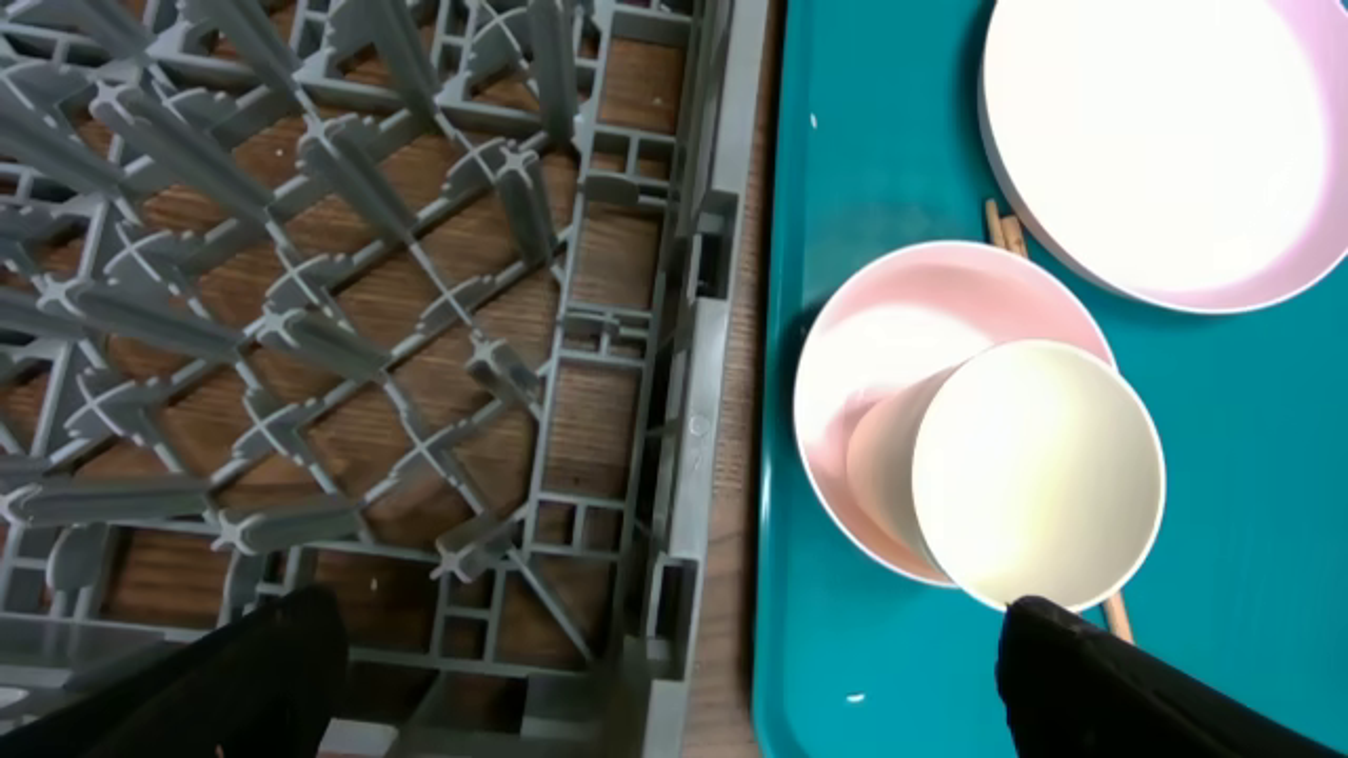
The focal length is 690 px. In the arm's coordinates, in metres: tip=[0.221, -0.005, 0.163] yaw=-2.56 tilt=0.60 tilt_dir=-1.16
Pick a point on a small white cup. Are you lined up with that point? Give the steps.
Small white cup: pixel (1035, 474)
Going straight down, the gripper lands at: (621, 528)
Error right in the image ≈ 0.128 m
Error up in the image ≈ 0.022 m
Image right, in the arm's axes = (cos(yaw), sin(yaw)) = (cos(-2.56), sin(-2.56)) = (-0.836, -0.549)
Image up, in the arm's axes = (-sin(yaw), cos(yaw)) = (0.549, -0.836)
Move = error right * image right + error up * image up = 0.128 * (-0.836, -0.549) + 0.022 * (0.549, -0.836) = (-0.095, -0.089) m
New position = tip + move = (0.221, -0.005) + (-0.095, -0.089) = (0.126, -0.094) m
Distance to move = sqrt((-0.095)^2 + (-0.089)^2) = 0.130 m
Lined up (within 0.02 m)? 0.130 >= 0.02, so no
